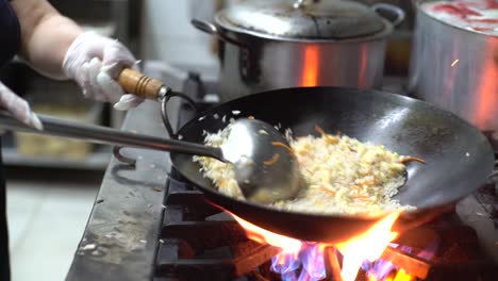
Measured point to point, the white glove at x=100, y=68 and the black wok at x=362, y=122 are 0.35 meters apart.
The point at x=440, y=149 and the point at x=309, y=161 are 0.17 meters apart.
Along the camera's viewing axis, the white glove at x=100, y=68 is 1.21 meters out.
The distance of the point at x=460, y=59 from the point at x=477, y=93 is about 0.05 meters.
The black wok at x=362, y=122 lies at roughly 1.25 meters from the camera.
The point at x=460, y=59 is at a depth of 1.24 meters.
